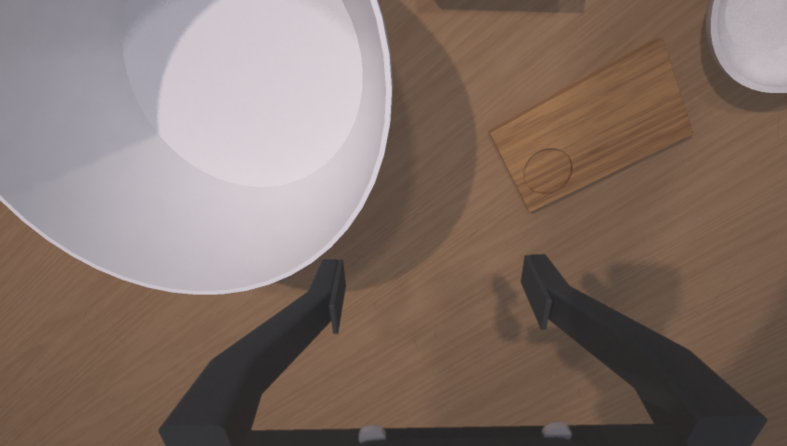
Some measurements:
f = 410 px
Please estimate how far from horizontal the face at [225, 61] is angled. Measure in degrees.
0
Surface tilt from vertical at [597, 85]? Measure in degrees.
90
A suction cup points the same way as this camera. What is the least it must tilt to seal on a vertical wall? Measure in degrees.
65
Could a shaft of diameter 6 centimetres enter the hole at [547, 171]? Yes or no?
No.
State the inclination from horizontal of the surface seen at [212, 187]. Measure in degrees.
66
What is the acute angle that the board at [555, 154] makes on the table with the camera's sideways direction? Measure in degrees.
31
